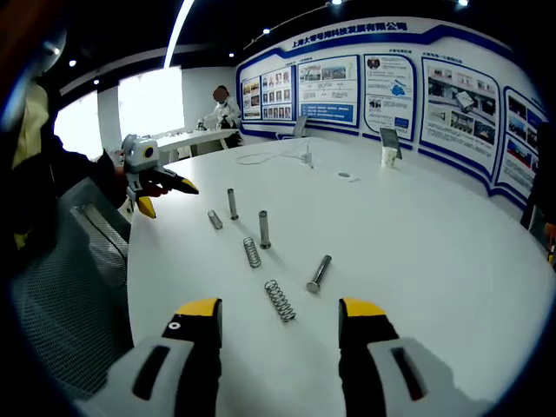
Input: Between the surface at column 183, row 214 and the surface at column 333, row 246, which is at greater depth? Format: JSON
Output: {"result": "surface at column 183, row 214"}
Input: Between the surface at column 314, row 281 and the surface at column 199, row 78, which is at greater depth? Format: JSON
Output: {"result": "surface at column 199, row 78"}
Input: Between the surface at column 265, row 94 and the surface at column 379, row 243, which is at greater depth? Format: JSON
Output: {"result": "surface at column 265, row 94"}
Input: Estimate the distance from the camera to the surface at column 344, row 312. (Unit: centimeters) Format: JSON
Output: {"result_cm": 8.6}
Input: Checking: how far is the surface at column 314, row 281 from the surface at column 379, row 243 in centimeters? Format: JSON
Output: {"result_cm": 14.2}
